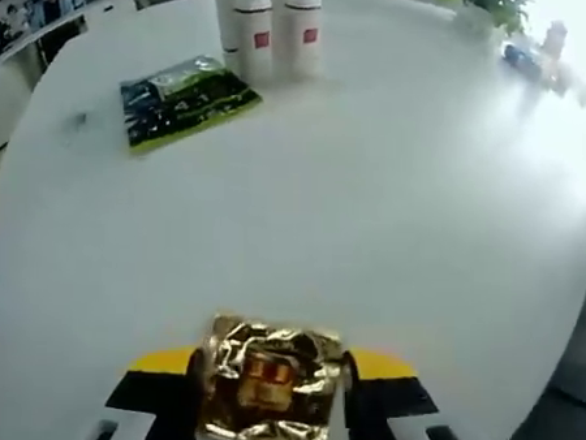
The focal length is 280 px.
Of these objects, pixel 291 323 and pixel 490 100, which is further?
pixel 490 100

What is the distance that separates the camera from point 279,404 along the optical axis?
100 mm

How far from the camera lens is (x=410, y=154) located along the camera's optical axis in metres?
0.205

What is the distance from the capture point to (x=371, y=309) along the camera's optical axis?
134 millimetres

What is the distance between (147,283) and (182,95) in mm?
183

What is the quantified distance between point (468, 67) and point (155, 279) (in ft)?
1.873

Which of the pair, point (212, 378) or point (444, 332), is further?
point (444, 332)

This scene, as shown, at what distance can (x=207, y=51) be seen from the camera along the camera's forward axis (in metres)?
0.304

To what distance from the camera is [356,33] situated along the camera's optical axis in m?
0.386

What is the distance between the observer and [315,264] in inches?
5.78

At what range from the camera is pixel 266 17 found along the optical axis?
0.621 feet

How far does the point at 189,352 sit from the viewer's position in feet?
0.294

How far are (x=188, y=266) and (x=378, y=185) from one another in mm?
132

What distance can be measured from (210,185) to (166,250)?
52 millimetres

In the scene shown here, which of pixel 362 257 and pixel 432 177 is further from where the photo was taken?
pixel 432 177

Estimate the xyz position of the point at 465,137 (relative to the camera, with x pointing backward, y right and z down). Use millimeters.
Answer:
(-231, 176, -84)

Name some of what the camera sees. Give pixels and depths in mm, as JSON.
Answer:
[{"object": "shiny gold packet", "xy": [267, 382], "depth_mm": 105}, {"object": "green booklet", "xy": [189, 99], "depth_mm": 224}, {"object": "white table", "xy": [392, 199], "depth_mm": 176}]

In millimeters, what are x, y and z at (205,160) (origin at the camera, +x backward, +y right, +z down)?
(-186, -62, -42)
